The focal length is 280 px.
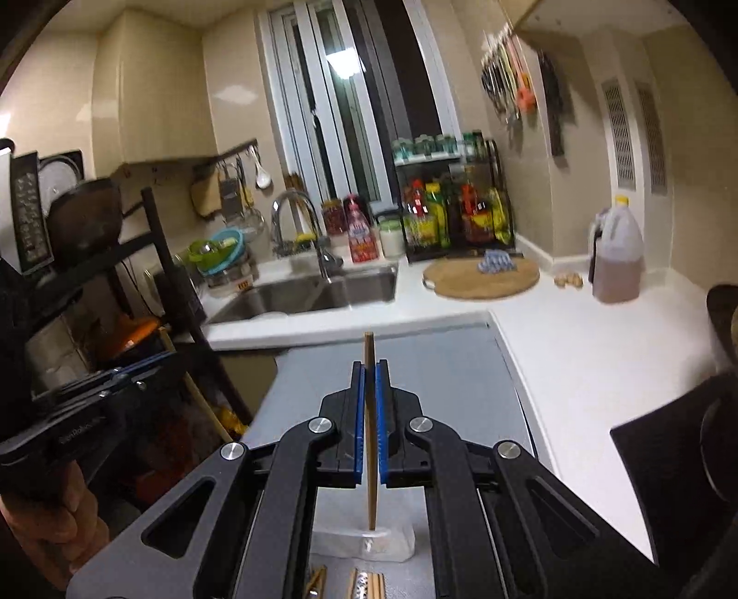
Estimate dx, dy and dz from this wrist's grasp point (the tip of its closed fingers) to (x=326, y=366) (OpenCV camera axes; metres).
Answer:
(-0.097, 0.113, 0.506)

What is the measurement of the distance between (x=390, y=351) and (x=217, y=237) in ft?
3.470

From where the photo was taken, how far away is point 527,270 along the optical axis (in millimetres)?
711

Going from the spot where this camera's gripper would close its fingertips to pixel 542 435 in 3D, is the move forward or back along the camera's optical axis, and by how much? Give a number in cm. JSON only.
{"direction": "forward", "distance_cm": 16.3}

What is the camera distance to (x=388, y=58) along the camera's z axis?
0.894 m

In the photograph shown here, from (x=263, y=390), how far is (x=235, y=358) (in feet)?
0.459

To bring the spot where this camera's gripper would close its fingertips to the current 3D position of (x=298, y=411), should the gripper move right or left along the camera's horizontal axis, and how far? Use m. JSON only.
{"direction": "left", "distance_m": 0.140}

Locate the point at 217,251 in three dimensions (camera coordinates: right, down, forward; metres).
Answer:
(-0.613, -0.202, 1.025)

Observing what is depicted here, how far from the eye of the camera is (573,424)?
0.929 feet

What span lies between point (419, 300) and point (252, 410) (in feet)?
2.310

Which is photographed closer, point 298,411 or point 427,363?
point 298,411

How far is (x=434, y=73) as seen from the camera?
888 millimetres

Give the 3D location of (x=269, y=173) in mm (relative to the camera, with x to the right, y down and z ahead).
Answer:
(-439, -564, 1104)

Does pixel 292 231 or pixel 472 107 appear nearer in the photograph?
pixel 472 107

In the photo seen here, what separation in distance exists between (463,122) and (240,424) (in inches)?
56.74

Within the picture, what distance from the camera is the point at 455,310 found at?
25.43 inches

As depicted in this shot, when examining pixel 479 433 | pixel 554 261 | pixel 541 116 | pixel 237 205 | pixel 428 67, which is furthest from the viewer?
pixel 237 205

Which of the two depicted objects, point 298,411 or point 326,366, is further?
point 326,366

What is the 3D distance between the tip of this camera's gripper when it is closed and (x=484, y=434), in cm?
34.5

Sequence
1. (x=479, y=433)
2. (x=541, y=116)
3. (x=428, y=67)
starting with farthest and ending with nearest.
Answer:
(x=428, y=67), (x=541, y=116), (x=479, y=433)

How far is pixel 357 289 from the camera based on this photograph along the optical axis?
42.40 inches

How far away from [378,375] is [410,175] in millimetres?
992

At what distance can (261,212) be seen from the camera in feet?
3.876

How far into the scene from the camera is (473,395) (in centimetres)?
45.2

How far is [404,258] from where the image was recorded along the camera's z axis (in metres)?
1.086

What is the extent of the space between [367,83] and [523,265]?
0.990m

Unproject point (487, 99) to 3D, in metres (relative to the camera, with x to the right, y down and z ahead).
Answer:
(0.446, -0.758, 0.791)
